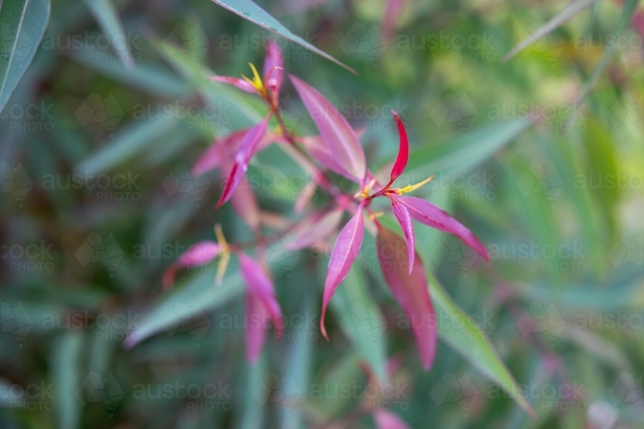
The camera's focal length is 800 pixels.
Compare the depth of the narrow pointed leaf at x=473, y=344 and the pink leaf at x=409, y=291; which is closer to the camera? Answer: The pink leaf, I think.
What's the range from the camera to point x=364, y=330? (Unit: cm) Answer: Point x=364, y=330 sits about 35.3 centimetres away.
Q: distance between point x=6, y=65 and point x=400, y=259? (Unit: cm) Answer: Roughly 13.9 centimetres in a straight line.
